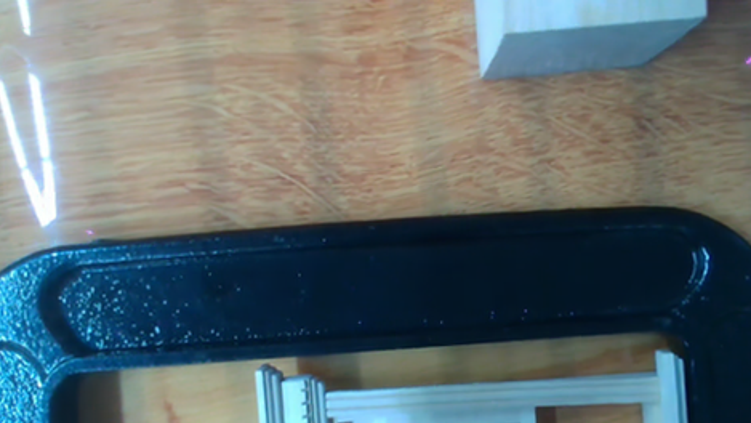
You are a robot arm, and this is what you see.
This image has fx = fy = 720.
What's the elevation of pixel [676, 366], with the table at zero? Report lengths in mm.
It's 20 millimetres up.
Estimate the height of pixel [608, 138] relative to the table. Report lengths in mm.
It's 0 millimetres up.
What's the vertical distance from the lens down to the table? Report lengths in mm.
The camera is at 264 millimetres.
